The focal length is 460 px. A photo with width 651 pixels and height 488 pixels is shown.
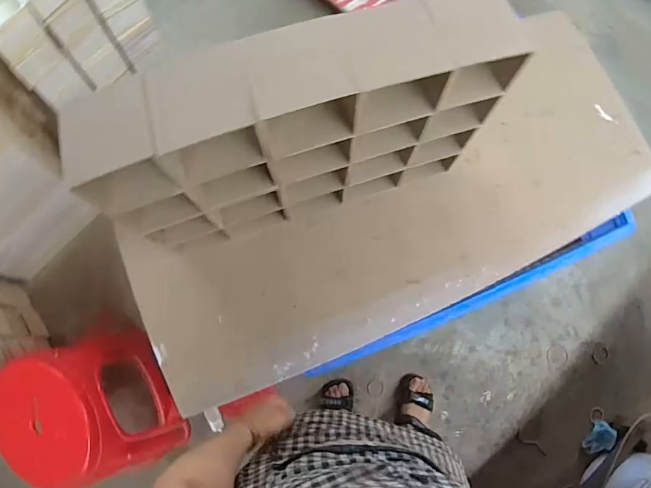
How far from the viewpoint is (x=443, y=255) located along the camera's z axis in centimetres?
85.6

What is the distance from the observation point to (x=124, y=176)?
488mm

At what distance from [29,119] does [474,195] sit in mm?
1086

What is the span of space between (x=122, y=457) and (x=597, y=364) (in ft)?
4.522

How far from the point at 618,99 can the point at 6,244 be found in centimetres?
170.0

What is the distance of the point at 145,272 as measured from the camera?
85.4cm

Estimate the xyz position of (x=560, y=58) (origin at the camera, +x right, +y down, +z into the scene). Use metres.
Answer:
(0.579, -0.459, 0.957)

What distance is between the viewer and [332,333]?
2.777 feet

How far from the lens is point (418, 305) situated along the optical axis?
85.1 cm

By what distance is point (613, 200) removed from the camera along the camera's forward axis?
878mm

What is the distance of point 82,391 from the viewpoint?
820mm

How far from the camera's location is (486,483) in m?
1.223

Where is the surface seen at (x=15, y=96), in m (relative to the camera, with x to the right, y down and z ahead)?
(-0.797, -0.359, 0.922)

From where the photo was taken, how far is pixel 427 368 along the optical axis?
1.243 m

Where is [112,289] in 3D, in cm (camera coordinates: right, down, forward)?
(-75.8, 16.7, 149.5)
